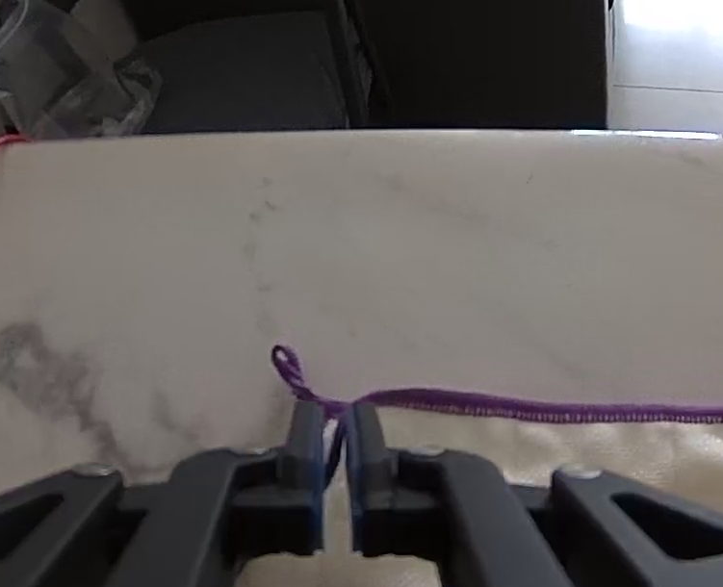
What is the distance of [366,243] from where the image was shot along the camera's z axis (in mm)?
287

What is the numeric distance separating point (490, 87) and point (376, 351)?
859 millimetres

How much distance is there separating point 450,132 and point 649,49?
1359mm

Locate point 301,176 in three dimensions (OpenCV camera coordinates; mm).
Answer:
(-27, -52, 320)

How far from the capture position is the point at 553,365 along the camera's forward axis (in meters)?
0.235

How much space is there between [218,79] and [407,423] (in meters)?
0.821

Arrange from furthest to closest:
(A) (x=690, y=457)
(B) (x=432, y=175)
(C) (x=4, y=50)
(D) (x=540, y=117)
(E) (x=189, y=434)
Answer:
(D) (x=540, y=117)
(C) (x=4, y=50)
(B) (x=432, y=175)
(E) (x=189, y=434)
(A) (x=690, y=457)

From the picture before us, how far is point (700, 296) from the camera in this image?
236 millimetres

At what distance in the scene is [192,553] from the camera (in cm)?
7.0

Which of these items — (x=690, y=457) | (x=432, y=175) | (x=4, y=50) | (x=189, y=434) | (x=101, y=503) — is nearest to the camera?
(x=101, y=503)

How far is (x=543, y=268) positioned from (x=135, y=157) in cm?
22.0

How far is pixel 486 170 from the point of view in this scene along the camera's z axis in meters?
0.296

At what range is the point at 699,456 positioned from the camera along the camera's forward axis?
0.665 feet

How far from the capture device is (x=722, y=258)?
0.242 meters

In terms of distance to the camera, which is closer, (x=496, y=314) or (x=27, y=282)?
(x=496, y=314)

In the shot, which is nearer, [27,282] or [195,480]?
[195,480]

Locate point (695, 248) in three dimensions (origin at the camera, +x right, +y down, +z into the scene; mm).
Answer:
(125, -15, 248)

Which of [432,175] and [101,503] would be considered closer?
[101,503]

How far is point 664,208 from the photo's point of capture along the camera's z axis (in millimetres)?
262

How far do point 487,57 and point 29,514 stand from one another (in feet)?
3.301

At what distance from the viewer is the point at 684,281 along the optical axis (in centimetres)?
24.1

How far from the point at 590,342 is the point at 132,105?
805 mm

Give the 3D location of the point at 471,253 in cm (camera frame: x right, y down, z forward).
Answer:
(4.2, -1.5, 27.2)
